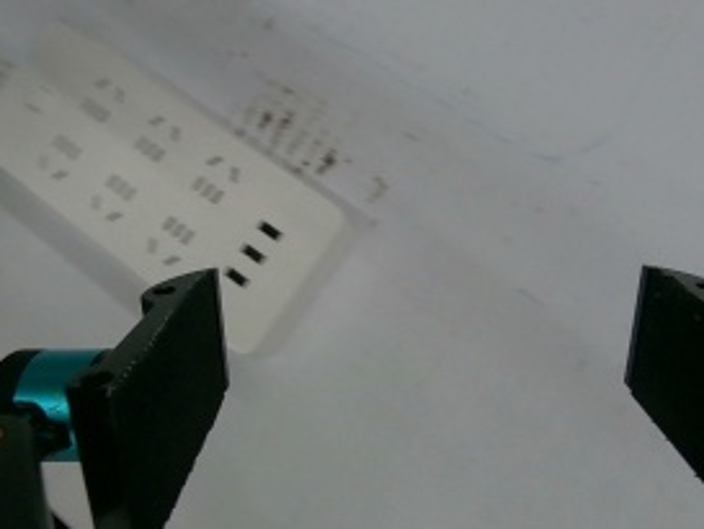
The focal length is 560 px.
I'm wondering whether the power strip at (168, 192) is less wide than 3.5 centimetres. -> No
How far back from the lens is the power strip at (168, 192) in cm? Digits only. -> 28.9
